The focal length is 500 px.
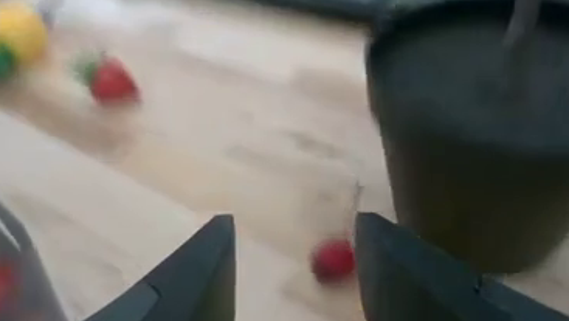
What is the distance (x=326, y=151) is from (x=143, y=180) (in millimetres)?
117

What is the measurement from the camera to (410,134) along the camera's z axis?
20.0 centimetres

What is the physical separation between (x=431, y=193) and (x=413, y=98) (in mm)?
44

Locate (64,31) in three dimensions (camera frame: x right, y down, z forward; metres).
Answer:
(-0.214, -0.125, 0.469)

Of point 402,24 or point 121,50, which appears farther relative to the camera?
point 121,50

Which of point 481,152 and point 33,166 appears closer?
point 481,152

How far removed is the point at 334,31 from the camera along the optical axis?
426 millimetres

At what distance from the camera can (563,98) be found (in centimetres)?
19.5

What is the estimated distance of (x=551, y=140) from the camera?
178mm

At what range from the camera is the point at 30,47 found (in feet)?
1.377

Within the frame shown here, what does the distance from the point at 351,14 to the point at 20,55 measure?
28.7cm

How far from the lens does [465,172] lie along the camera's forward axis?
198mm

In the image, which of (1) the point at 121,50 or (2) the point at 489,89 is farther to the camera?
(1) the point at 121,50

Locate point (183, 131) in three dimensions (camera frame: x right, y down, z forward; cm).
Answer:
(-7.1, -2.0, 34.5)

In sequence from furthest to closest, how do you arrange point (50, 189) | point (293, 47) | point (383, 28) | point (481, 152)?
point (293, 47) → point (50, 189) → point (383, 28) → point (481, 152)

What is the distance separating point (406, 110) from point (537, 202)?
0.061m

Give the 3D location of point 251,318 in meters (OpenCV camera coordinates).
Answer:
(-0.016, 0.074, 0.239)

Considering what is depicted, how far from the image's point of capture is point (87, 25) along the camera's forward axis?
0.476 m

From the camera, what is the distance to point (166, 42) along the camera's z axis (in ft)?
1.434

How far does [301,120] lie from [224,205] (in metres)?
0.088

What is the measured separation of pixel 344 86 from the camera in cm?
36.8

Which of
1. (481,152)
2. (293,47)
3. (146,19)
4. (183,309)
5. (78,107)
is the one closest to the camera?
(183,309)
